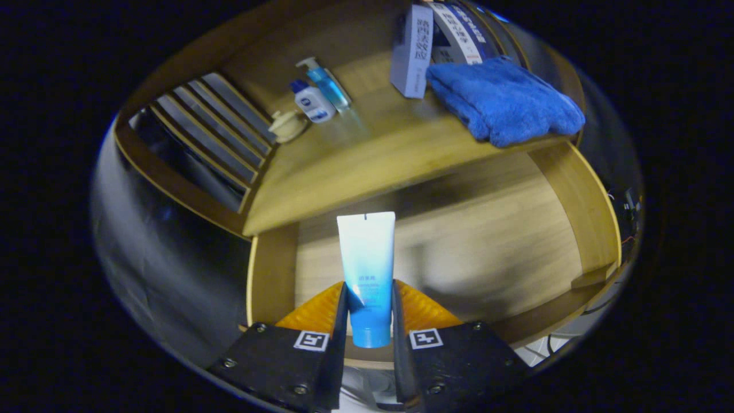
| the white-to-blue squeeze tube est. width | 0.03m |
